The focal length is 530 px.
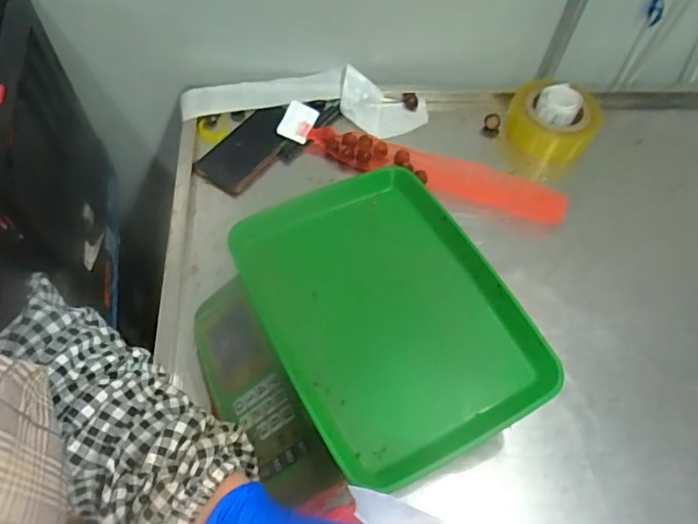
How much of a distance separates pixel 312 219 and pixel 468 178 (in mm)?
282

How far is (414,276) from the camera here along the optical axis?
1.780 ft

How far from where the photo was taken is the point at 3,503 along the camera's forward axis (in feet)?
0.71

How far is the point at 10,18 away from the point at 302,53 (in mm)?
385

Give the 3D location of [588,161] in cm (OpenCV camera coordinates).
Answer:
(35.6, -14.9, 79.3)

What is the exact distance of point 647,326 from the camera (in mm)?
648

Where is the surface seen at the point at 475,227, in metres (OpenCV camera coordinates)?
(0.167, -0.046, 0.705)

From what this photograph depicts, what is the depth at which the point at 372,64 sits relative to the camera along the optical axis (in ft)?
2.84

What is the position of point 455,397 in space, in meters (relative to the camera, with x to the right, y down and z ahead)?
(0.095, 0.122, 0.479)

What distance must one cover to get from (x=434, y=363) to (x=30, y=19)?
644 mm

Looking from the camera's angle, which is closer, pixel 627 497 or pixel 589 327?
pixel 627 497

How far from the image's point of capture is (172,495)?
290mm

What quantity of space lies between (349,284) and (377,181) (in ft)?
0.44

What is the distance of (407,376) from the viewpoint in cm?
48.9

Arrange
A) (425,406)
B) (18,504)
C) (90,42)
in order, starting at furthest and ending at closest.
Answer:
(90,42)
(425,406)
(18,504)

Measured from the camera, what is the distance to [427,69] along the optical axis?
87.5 centimetres

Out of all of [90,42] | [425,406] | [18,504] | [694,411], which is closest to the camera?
[18,504]

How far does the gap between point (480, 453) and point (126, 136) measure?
76.8cm

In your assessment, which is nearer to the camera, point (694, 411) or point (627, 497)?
point (627, 497)

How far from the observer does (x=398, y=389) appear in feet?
1.58

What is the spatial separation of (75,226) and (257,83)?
0.34 metres

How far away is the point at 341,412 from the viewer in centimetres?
46.3

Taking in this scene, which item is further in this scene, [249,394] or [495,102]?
[495,102]
